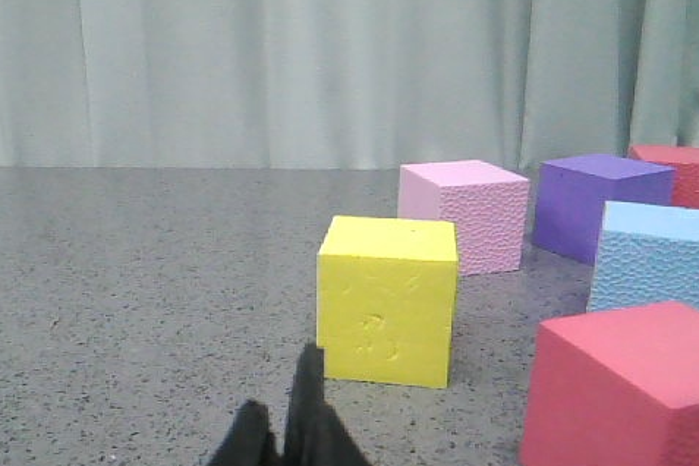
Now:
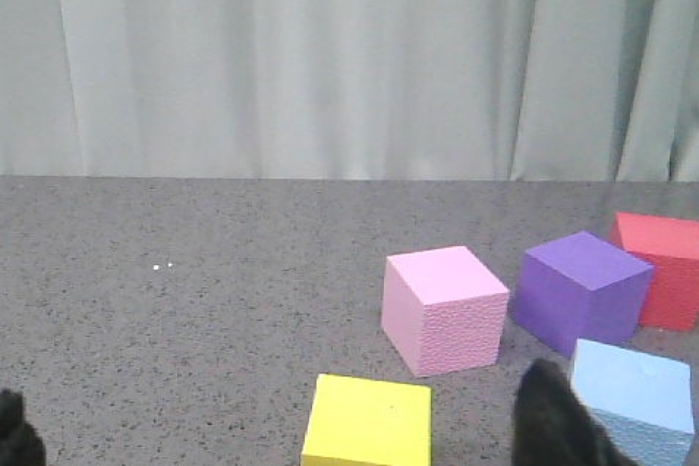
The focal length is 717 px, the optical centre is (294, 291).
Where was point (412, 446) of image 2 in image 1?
[438, 248]
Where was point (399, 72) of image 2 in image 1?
[404, 58]
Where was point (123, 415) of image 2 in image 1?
[125, 301]
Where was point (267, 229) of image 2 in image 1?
[276, 196]
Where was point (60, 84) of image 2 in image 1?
[76, 72]
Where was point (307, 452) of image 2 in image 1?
[323, 252]
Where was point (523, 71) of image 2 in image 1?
[526, 56]
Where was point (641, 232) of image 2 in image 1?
[658, 153]
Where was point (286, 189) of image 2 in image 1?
[295, 175]
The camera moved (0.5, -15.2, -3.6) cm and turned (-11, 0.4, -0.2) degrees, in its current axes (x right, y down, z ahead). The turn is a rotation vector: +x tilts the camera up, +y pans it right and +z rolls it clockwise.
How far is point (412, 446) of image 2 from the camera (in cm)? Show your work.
Match in image 1: (438, 248)
Lens distortion: small
With the camera's turn undone = (438, 248) rotated by (11, -0.4, 0.2) degrees = (438, 107)
Disparity in y = 107 − 446 = -339 px
Pixels from centre = 107 − 291 = -184 px
Depth = (focal length × move down − pixels from centre × move ahead) ÷ disparity = (717 × (-15.2) − (-184) × (-3.6)) ÷ (-339) = (-10898.4 − 662.4) ÷ (-339) = -11560.8 ÷ (-339) = 34.1 cm
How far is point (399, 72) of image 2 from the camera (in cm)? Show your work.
Match in image 1: (404, 58)
Lens distortion: small
With the camera's turn undone = (404, 58) rotated by (11, -0.4, 0.2) degrees = (409, -106)
Disparity in y = -106 − 72 = -178 px
Pixels from centre = -106 − 291 = -397 px
Depth = (focal length × move down − pixels from centre × move ahead) ÷ disparity = (717 × (-15.2) − (-397) × (-3.6)) ÷ (-178) = (-10898.4 − 1429.2) ÷ (-178) = -12327.6 ÷ (-178) = 69.3 cm
